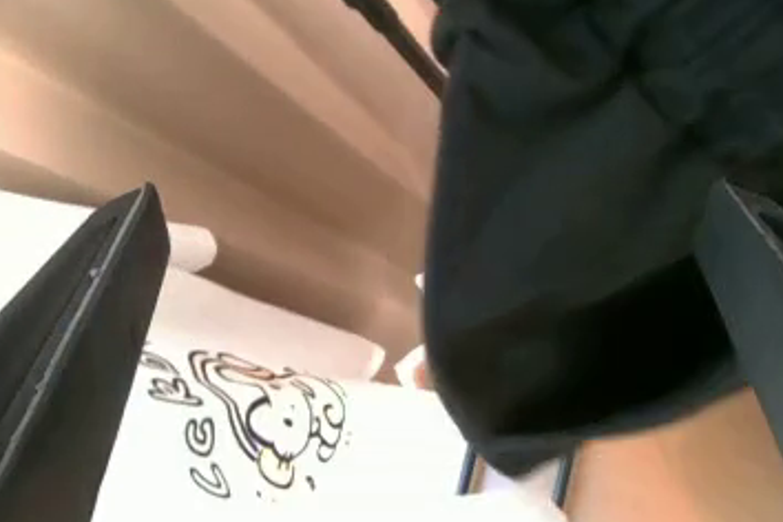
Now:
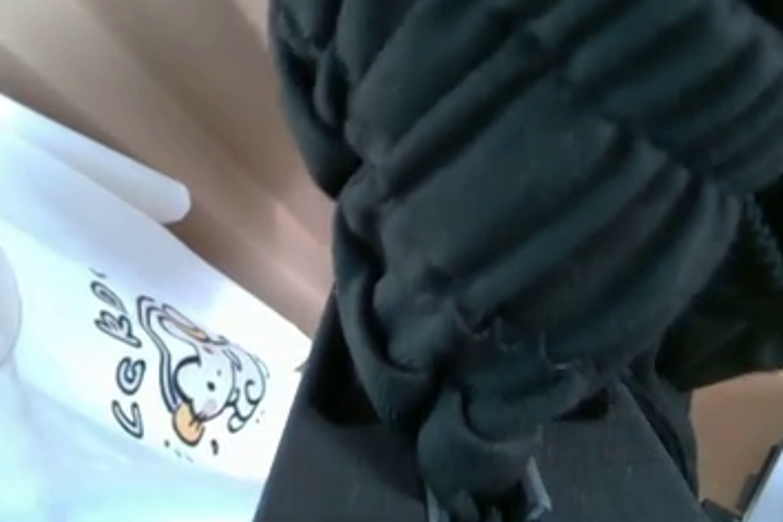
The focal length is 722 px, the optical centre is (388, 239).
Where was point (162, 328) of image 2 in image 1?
[221, 378]
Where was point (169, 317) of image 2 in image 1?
[226, 365]
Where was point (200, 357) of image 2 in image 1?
[268, 396]
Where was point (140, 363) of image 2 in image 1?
[207, 421]
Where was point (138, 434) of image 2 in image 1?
[225, 494]
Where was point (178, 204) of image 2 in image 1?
[205, 249]
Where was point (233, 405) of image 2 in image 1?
[317, 435]
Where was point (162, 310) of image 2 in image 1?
[218, 360]
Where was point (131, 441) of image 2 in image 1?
[219, 502]
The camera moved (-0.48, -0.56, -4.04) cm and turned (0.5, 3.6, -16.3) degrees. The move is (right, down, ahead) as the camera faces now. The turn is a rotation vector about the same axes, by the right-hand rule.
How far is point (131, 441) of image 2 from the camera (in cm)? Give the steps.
In image 1: (219, 502)
Lens distortion: small
Corrected for the turn = (219, 502) rotated by (-0.5, -3.6, 16.3) degrees = (100, 449)
Parallax in x = 100 - 131 = -31 px
Pixels from centre = 100 - 388 = -288 px
Depth = (focal length * move right - pixels from centre * move ahead) / parallax = (722 * (-0.48) - (-288) * (-4.04)) / (-31) = (-346.56 - 1163.52) / (-31) = -1510.08 / (-31) = 48.7 cm
